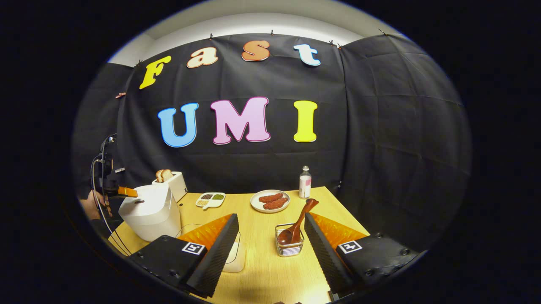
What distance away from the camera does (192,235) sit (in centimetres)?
8.0

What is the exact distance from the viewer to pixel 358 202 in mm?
794

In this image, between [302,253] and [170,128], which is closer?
[302,253]

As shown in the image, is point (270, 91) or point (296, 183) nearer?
point (270, 91)

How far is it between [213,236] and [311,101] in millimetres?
938

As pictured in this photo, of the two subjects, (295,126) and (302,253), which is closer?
(302,253)

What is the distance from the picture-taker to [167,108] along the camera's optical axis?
66.2cm

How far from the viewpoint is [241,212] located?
57.8 cm

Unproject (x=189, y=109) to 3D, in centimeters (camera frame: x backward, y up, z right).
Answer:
(-70.6, 33.3, -52.5)

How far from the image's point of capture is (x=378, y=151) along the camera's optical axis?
0.681 metres

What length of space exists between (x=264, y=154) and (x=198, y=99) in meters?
0.598

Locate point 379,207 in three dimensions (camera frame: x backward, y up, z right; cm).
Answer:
(-61.9, -39.6, 72.1)

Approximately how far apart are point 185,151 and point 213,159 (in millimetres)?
212

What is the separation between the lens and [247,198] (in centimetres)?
70.5

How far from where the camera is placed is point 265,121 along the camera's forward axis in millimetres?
806

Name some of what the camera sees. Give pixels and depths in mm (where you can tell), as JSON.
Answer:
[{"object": "wooden spoon", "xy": [301, 220]}, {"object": "wooden table", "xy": [262, 270]}, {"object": "wire chopstick holder", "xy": [289, 247]}, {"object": "toaster", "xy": [173, 183], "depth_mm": 605}, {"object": "rice cooker", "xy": [148, 213]}, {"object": "small bottle", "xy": [305, 183], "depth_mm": 641}]

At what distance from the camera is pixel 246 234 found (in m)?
0.425

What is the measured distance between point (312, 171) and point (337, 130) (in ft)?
1.278
